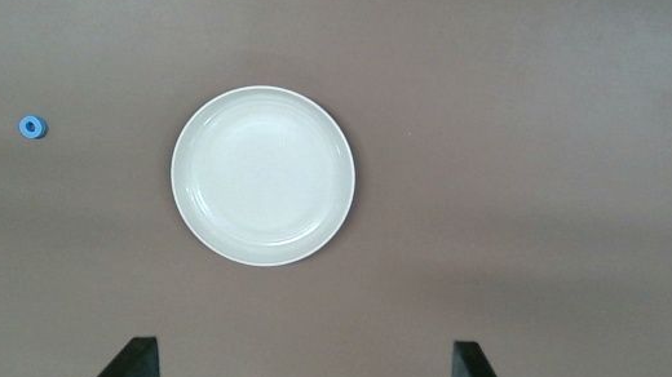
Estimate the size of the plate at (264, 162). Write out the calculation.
True span ≈ 19.9 cm
Edge pixels: (171, 176), (354, 176)
Apparent span = 354 - 171 = 183 px
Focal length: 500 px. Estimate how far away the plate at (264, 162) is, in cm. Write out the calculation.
Depth = focal length * true span / apparent span = 500 * 19.9 / 183 = 54.4 cm
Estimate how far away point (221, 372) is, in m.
0.605
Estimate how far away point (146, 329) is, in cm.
59.8
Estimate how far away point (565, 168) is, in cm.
55.7
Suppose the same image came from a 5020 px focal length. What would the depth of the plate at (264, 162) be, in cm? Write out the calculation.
Depth = focal length * true span / apparent span = 5020 * 19.9 / 183 = 545.9 cm
